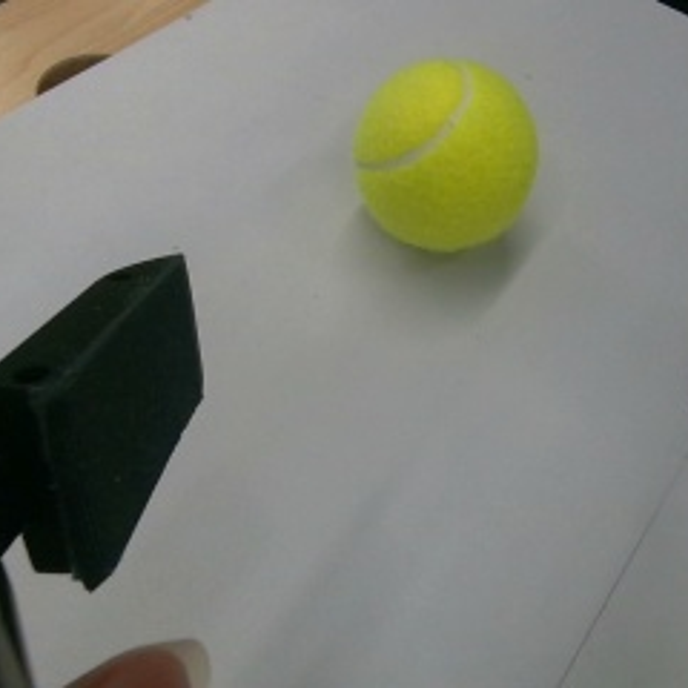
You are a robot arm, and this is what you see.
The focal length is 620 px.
Can you estimate how wide the ball actually is? [centimeters] Reply in plain English. roughly 6.3 cm
